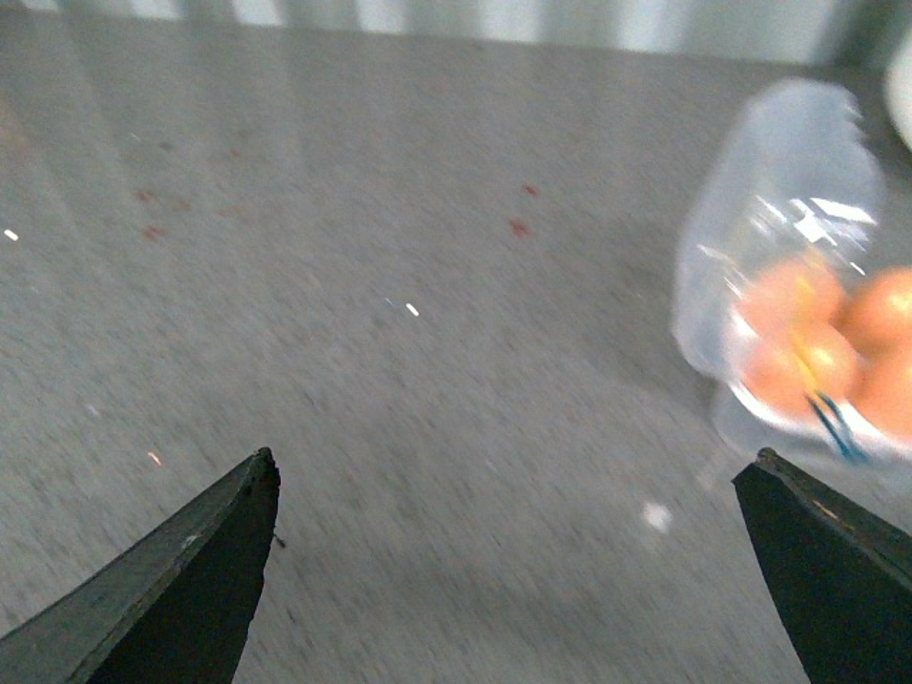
How far to the left or right of where the gripper is pointing is the egg at 875,324? Use inches. Digits only. Positive means right.

+7.1

remaining TCP advance to the egg at 875,324? Use inches. Digits only.

5.9

